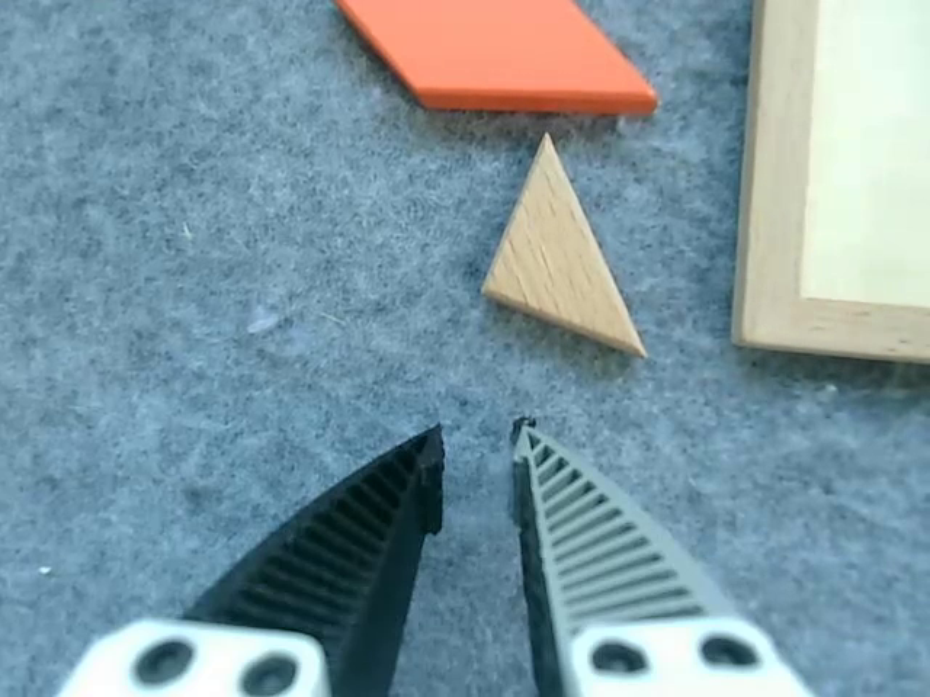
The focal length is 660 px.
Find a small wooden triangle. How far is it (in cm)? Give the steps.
Location: (561, 260)
Endpoints: (484, 294), (596, 244)
Apparent span = sqrt((596 - 484)**2 + (294 - 244)**2) = 123 px
True span ~ 2.4 cm
Distance = focal length * true span / apparent span = 660 * 2.4 / 123 = 12.9 cm
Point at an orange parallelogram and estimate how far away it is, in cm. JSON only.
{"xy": [494, 51], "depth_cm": 13.3}
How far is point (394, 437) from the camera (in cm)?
13.9
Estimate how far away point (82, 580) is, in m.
0.147
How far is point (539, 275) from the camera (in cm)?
12.9
